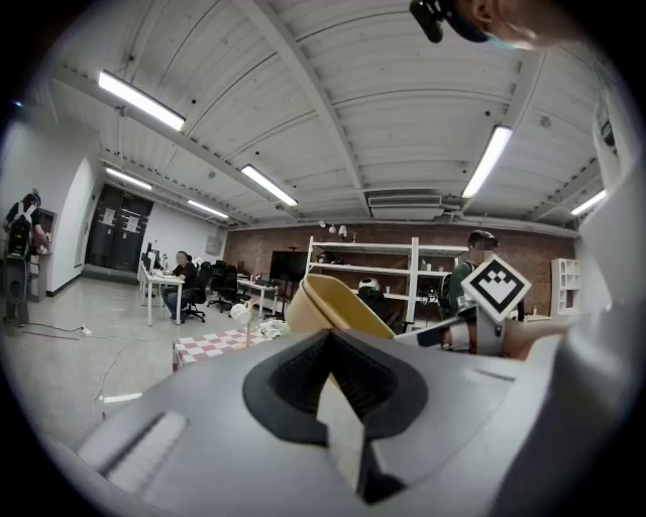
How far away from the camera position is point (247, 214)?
15.232ft

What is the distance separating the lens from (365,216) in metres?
3.380

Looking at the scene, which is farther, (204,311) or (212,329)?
(204,311)

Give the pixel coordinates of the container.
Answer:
(328,308)

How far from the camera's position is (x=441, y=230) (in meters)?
2.704

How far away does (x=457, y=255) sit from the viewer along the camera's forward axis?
2377 millimetres

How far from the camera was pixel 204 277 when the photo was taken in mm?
2455

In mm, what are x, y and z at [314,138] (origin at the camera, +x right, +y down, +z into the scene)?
(-143, -1549, 1684)

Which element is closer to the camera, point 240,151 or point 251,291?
point 240,151

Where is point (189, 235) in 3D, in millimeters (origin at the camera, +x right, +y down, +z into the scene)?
(-4569, -732, 4079)

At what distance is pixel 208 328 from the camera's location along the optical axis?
82.12 inches

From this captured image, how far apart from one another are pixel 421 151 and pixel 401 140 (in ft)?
1.116

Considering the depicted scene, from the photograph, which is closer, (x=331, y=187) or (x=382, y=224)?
(x=331, y=187)

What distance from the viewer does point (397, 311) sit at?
2725mm

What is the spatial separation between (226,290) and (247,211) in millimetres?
2607

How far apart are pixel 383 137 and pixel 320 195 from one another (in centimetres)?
148.9

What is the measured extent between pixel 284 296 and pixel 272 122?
10.831 feet

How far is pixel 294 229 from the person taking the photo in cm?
420.8
